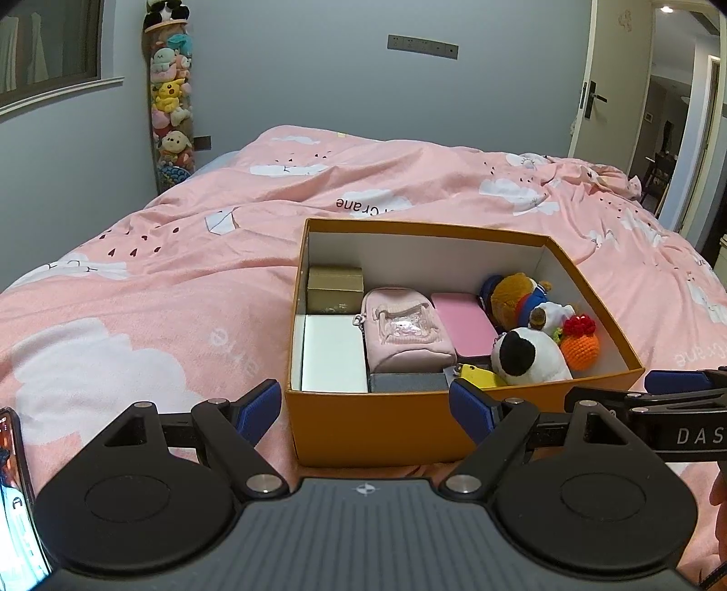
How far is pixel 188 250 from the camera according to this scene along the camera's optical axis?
40.3 centimetres

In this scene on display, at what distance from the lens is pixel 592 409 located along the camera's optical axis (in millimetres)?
81

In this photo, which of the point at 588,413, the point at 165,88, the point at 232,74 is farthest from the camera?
the point at 232,74

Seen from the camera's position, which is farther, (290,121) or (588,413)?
(290,121)

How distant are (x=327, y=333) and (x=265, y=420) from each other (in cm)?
22.9

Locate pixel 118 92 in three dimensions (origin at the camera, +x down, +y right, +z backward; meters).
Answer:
(-1.122, -1.315, -1.171)

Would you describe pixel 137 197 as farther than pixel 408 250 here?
Yes

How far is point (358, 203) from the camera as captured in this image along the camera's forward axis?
2.039 ft

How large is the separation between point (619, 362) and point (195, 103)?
235.0 centimetres

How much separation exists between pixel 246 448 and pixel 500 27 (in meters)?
2.345

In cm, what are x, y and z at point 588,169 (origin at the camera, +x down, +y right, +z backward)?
(-48.3, 81.7, -96.3)

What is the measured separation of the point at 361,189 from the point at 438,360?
432mm

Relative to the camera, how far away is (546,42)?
4.630 feet

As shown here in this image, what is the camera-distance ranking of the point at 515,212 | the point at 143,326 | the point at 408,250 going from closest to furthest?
the point at 143,326
the point at 408,250
the point at 515,212

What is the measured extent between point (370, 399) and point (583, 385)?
0.159 meters

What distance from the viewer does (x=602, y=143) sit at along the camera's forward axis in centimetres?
165.9

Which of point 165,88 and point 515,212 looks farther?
point 165,88

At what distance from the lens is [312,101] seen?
5.808ft

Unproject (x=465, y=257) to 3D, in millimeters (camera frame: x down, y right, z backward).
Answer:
(-53, 121, -389)

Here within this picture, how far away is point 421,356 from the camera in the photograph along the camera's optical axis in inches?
12.48

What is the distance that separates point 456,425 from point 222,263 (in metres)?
0.303

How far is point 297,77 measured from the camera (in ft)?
5.471

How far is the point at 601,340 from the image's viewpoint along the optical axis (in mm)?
280
